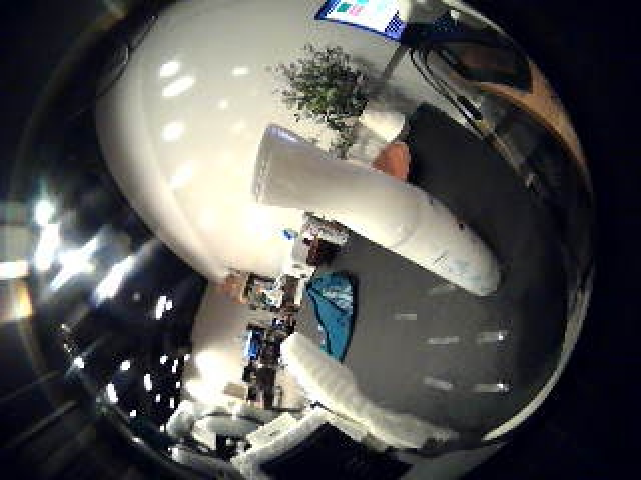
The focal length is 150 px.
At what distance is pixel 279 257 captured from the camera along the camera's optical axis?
1.794 m

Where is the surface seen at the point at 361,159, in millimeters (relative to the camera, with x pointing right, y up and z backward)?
(166, 300, -536)

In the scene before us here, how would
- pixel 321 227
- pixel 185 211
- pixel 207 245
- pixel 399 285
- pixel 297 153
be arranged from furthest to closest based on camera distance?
pixel 207 245 → pixel 185 211 → pixel 321 227 → pixel 399 285 → pixel 297 153

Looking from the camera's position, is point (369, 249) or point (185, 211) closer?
point (369, 249)

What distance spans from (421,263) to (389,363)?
227 millimetres

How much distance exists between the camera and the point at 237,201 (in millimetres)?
1116

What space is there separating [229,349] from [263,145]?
256.84 inches

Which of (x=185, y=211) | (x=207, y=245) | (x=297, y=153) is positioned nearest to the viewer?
(x=297, y=153)

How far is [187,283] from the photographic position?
3921mm

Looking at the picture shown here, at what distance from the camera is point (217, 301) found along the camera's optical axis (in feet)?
15.742

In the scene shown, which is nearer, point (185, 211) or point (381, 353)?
point (381, 353)

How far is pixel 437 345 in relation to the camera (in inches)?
5.53

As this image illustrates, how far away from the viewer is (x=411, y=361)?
164 millimetres

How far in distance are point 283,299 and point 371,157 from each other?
156.6 centimetres

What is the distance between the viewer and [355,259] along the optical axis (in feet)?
1.600

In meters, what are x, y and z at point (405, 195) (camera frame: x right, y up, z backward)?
(0.053, 0.025, -0.083)

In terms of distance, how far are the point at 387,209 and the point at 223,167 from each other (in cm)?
111.9

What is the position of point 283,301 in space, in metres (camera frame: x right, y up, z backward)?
(-0.388, -0.718, -1.581)

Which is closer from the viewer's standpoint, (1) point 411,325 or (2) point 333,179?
(2) point 333,179

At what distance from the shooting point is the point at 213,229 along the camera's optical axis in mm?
1566

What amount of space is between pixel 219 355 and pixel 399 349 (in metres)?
6.582

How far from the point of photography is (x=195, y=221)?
1.503 meters
